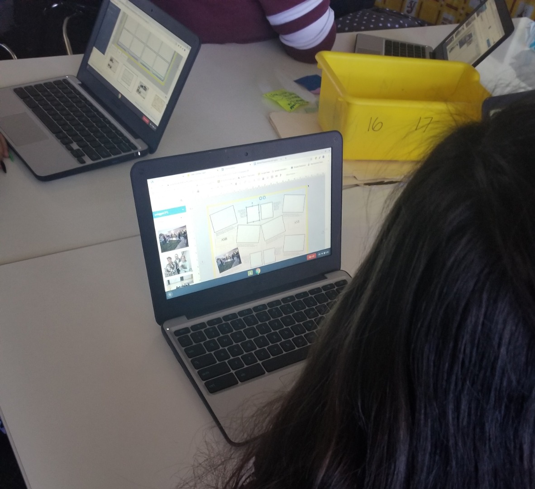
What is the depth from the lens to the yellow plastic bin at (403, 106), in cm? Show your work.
Opposite edges: (320, 91), (489, 94)
Physical size across the view ≈ 34.8 cm
Size in pixels = √((489 - 320)² + (94 - 91)²) = 169 px
Focal length ≈ 500 px
Depth = focal length × physical size / size in pixels = 500 × 34.8 / 169 = 103.0 cm
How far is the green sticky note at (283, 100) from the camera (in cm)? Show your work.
Opposite edges: (263, 95), (308, 104)
Physical size across the view ≈ 10.7 cm
Size in pixels = √((308 - 263)² + (104 - 95)²) = 46 px
Depth = focal length × physical size / size in pixels = 500 × 10.7 / 46 = 116.3 cm
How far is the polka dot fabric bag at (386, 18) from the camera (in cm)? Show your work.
Opposite edges: (336, 30), (426, 23)
Physical size across the view ≈ 34.7 cm
Size in pixels = √((426 - 336)² + (30 - 23)²) = 90 px
Depth = focal length × physical size / size in pixels = 500 × 34.7 / 90 = 192.8 cm
